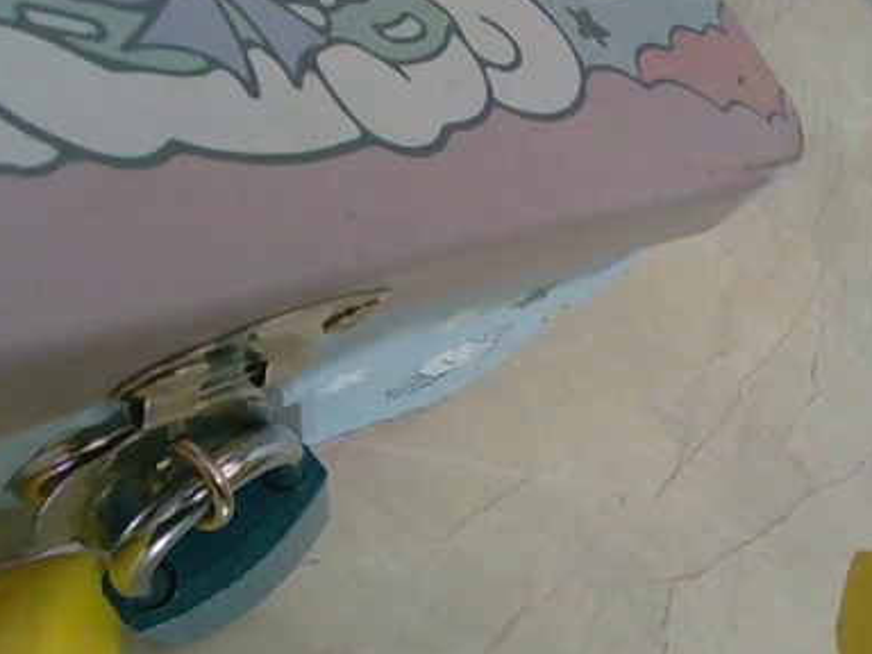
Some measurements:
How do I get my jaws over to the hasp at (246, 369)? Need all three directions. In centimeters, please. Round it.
I'd say 2 cm left, 3 cm up and 0 cm back.
